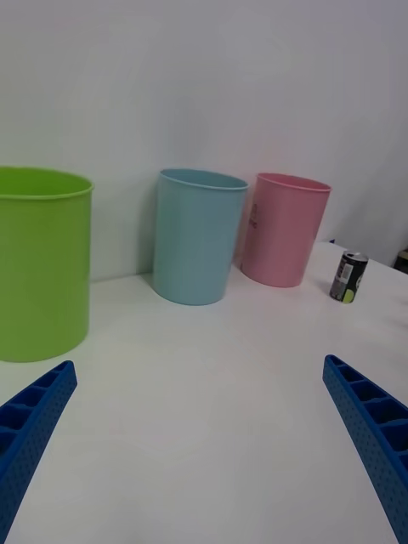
Prompt: Can the camera see the light blue bin right now?
Response: Yes

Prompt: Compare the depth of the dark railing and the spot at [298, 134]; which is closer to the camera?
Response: No dark railing in view

Prompt: Looking at this photo, what's the depth of the lime green bin in mm?
Response: 371 mm

Prompt: Can you tell me which is farther away, the spot at [12, 348] or the spot at [366, 70]?
Response: The spot at [366, 70]

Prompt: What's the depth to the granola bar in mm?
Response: Not in the image

Prompt: Check whether the camera can see a pink bin.
Response: Yes

